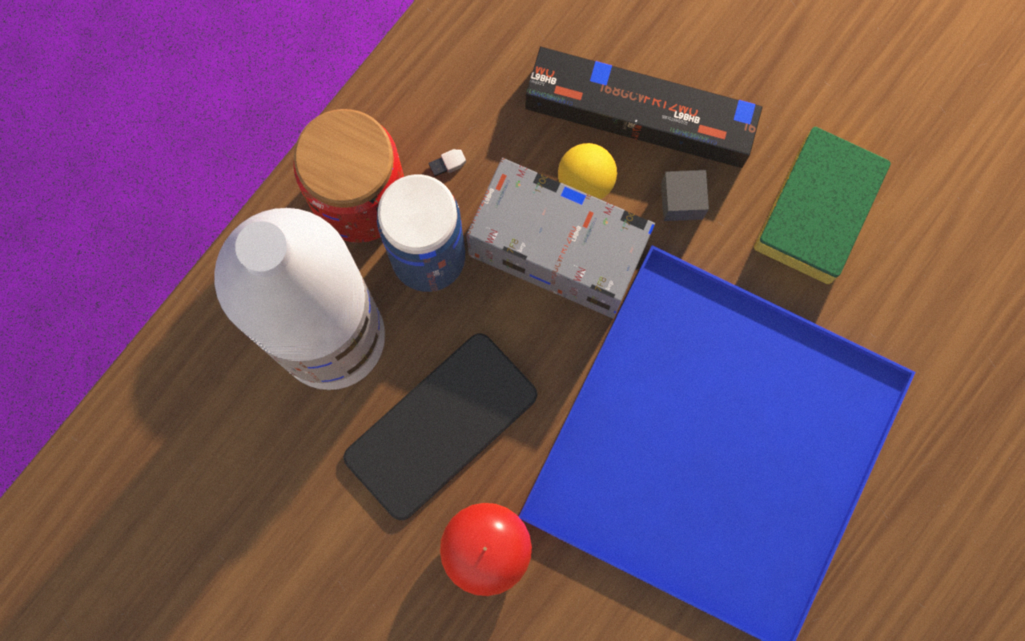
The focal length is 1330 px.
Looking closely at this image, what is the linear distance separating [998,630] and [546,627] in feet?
1.157

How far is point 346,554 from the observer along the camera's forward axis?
41.36 inches

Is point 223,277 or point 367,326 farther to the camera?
point 367,326

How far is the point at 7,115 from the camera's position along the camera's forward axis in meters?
1.813

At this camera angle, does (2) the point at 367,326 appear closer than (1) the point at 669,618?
Yes

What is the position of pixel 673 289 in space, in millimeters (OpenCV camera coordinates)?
(131, -25, 1086)

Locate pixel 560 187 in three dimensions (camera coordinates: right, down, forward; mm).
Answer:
(37, -102, 1027)

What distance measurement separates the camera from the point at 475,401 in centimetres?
106.4

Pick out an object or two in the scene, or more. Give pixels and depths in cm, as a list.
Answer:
- box (642, 107): 107.8 cm

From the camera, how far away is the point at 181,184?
5.895 ft

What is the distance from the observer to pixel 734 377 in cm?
107.4

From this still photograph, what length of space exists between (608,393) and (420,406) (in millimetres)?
151

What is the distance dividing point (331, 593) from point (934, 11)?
2.281 ft

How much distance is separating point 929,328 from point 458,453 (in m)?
0.395

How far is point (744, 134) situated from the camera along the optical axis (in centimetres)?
107.4

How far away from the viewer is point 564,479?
1.059 meters

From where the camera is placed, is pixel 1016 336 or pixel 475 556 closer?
pixel 475 556

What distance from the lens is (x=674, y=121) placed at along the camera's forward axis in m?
1.076
